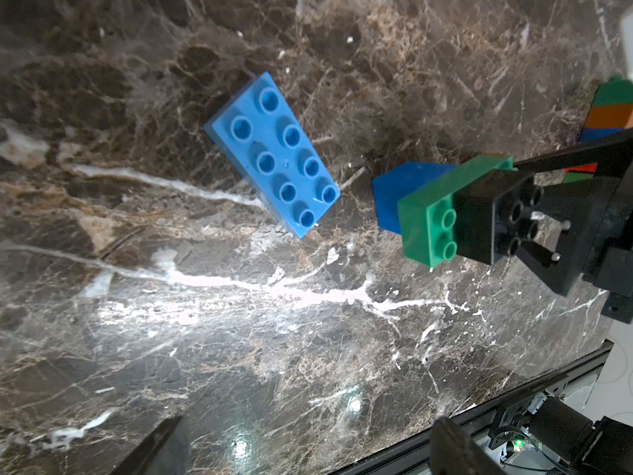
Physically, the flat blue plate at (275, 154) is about 64 millimeters in length.
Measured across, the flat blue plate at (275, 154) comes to 32 millimeters.
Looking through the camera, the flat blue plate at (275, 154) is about 134 millimeters away.
